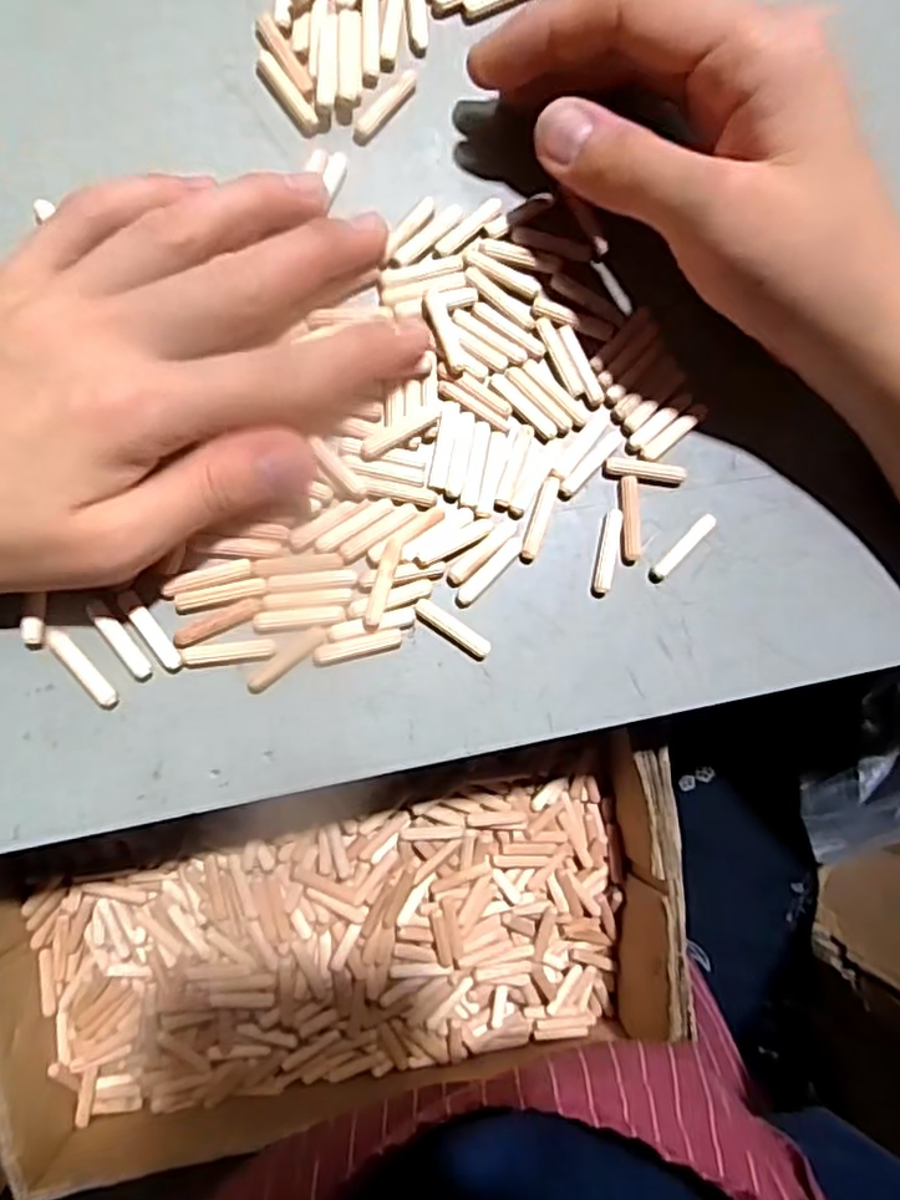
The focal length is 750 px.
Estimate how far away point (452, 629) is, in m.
0.26
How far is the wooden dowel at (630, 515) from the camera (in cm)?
26.4
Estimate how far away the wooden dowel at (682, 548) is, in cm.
26.7
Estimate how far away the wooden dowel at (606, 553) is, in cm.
26.5
